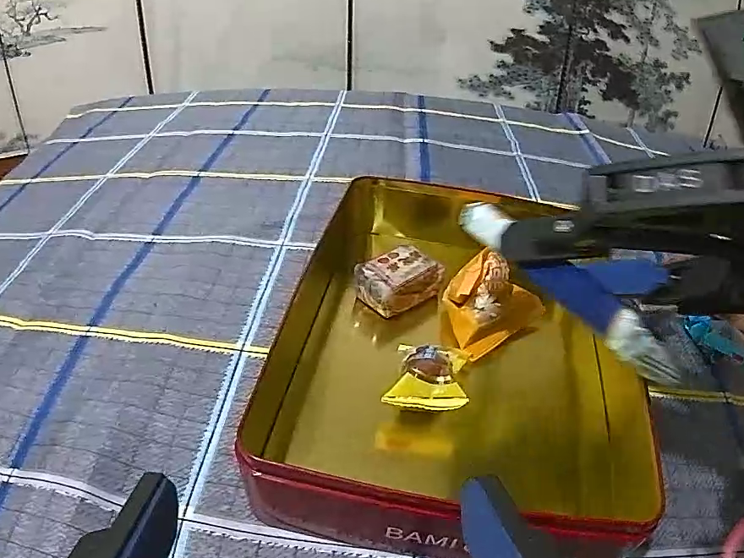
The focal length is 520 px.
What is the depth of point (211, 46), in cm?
105.7
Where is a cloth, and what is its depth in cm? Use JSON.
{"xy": [28, 296], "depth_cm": 33.8}
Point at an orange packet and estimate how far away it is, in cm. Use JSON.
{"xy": [486, 300], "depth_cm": 28.7}
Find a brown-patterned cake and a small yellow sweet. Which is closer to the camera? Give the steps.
Brown-patterned cake: at (398, 277), depth ≈ 30.5 cm
Small yellow sweet: at (428, 378), depth ≈ 24.8 cm
Comparison: 24.8 < 30.5
Closer: small yellow sweet
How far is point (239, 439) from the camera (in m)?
0.195
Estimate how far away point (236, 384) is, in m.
0.280
